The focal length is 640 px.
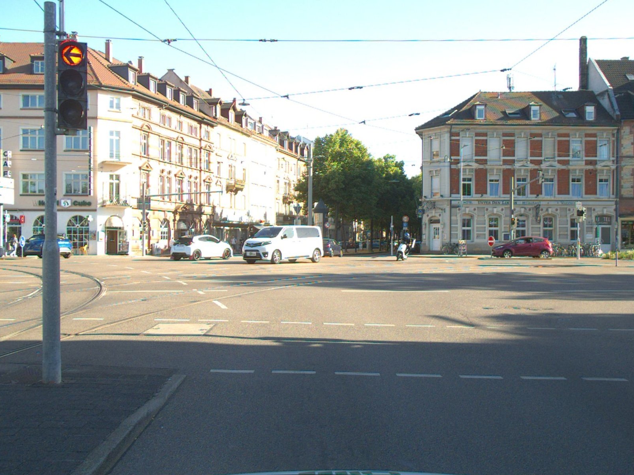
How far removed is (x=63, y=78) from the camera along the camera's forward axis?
6038 millimetres

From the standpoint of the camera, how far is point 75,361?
23.9 feet

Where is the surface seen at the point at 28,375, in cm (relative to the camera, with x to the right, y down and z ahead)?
(-294, 133, 651)

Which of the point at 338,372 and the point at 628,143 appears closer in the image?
the point at 338,372

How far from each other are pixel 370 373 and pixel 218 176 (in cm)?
7218

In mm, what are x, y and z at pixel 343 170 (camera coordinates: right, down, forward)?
(2877, -6858, 68463)

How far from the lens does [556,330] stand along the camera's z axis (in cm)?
1042

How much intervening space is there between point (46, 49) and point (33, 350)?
3.62m

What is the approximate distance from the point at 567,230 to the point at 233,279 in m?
45.6

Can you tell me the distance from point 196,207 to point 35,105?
20649mm

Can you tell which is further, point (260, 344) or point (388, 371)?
point (260, 344)

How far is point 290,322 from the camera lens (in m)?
10.7

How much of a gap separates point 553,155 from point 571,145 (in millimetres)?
1891

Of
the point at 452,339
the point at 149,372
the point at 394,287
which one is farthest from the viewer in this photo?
the point at 394,287

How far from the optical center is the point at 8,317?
429 inches

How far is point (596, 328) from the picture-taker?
10.9 metres

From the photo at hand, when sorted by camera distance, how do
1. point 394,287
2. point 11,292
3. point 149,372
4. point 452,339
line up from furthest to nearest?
point 394,287, point 11,292, point 452,339, point 149,372

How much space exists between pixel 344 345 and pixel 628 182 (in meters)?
57.2

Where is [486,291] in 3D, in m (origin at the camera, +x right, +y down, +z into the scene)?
(4.52, 1.37, 17.04)

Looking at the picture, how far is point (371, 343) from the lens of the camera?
887 centimetres

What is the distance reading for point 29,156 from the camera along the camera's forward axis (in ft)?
187

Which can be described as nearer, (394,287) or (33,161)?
(394,287)

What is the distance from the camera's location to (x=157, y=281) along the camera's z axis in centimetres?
1954
